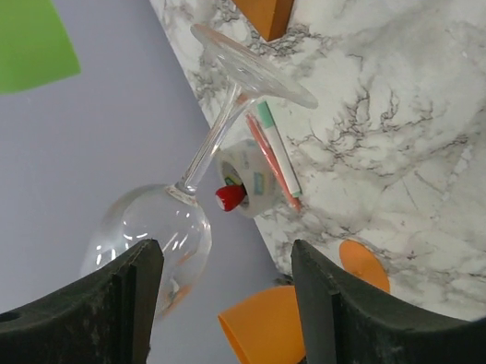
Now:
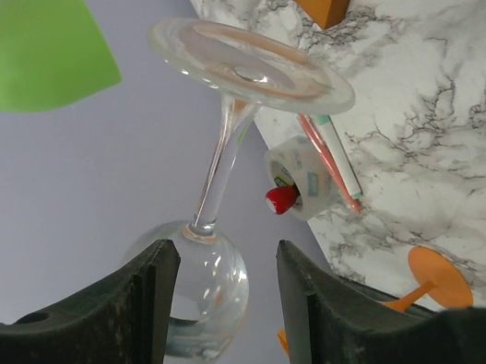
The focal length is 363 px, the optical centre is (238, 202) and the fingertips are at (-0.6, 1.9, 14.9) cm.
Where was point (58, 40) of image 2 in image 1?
[20, 27]
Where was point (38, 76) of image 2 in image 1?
out of view
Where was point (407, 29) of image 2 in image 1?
[333, 46]
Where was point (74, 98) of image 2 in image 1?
[32, 83]
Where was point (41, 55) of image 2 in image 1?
[3, 40]
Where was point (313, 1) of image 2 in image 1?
[258, 16]
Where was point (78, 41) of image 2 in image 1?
[40, 31]
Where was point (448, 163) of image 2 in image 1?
[367, 163]
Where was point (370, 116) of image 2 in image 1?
[306, 121]
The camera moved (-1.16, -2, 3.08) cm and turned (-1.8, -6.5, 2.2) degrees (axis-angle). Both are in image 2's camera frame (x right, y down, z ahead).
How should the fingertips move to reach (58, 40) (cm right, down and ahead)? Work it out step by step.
Match in image 1: (20, 27)
Lens distortion: small
With the camera's turn undone = (20, 27) rotated by (1.8, 6.5, -2.2) degrees = (64, 31)
Disparity in y = 31 - 40 = -9 px, too small to triangulate
Depth ~ 23.0 cm
Right of the camera ~ -11.6 cm
Down from the camera ~ -10.5 cm
Offset = (right, down, depth) - fingertips = (-11.6, -10.5, 23.0) - (-0.6, 1.9, 14.9) = (-11.0, -12.4, 8.1) cm
Would the fingertips close on that exact spot? no
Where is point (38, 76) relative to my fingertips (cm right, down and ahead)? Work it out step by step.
Match in image 1: out of view, so can't triangulate
Depth ~ 23.5 cm
Right of the camera ~ -13.2 cm
Down from the camera ~ -8.3 cm
Offset = (right, down, depth) - fingertips = (-13.2, -8.3, 23.5) - (-0.6, 1.9, 14.9) = (-12.6, -10.2, 8.6) cm
Would the fingertips close on that exact spot? no
